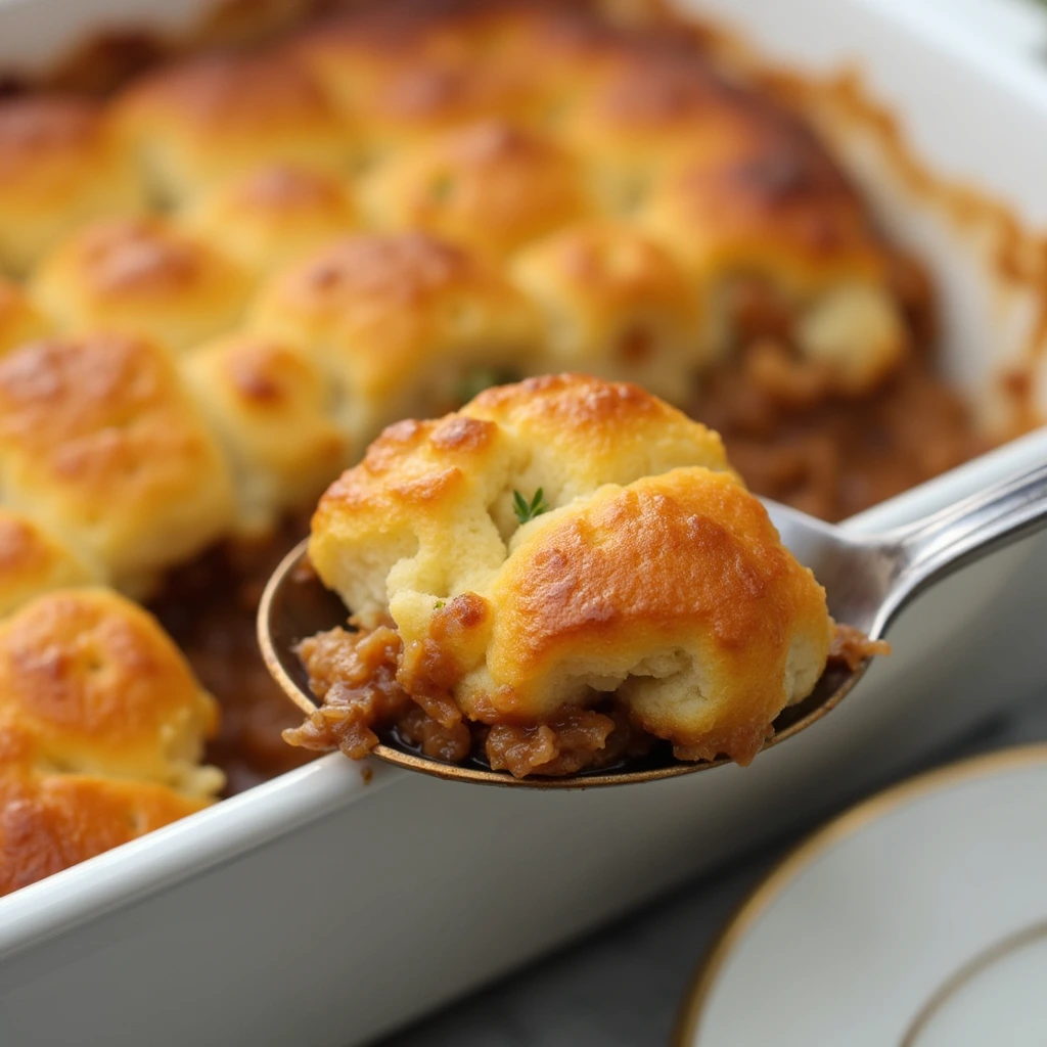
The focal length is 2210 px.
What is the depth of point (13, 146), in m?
0.378
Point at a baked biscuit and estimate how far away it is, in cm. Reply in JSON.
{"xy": [573, 573], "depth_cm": 26.2}
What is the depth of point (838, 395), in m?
0.379
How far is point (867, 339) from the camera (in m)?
0.377
